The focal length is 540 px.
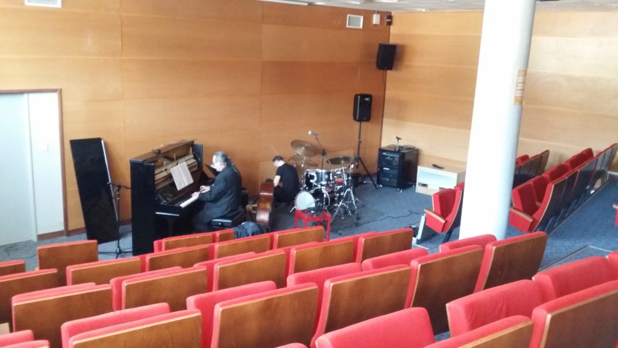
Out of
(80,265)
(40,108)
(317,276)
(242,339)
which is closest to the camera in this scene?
(242,339)

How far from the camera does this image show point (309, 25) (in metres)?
9.68

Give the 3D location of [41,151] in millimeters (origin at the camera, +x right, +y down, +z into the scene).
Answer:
(-3477, -286, 7004)

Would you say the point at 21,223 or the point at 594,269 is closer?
the point at 594,269

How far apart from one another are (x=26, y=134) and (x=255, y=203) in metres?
3.42

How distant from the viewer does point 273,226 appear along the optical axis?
8.19m

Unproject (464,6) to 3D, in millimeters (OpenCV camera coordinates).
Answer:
(2657, -2853, 9219)

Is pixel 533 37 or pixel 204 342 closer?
pixel 204 342

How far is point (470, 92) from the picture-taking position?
10.4 m

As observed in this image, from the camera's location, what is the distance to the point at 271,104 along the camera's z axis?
9.47 metres

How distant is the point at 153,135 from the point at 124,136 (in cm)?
46

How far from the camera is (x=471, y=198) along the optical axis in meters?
5.30

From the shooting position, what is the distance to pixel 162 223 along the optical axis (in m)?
6.70

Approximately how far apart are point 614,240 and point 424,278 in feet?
14.4

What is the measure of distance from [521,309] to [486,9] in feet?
9.79

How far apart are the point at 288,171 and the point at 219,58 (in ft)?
6.88

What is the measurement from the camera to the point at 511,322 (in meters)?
2.44

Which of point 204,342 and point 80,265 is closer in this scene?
point 204,342

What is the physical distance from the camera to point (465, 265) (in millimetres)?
3725

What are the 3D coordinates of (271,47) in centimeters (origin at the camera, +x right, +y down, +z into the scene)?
(-64, -215, 918)

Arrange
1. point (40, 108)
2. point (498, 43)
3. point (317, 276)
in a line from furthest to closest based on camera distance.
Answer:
point (40, 108)
point (498, 43)
point (317, 276)

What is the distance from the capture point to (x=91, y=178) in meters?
7.16

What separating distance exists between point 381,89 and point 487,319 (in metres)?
8.97
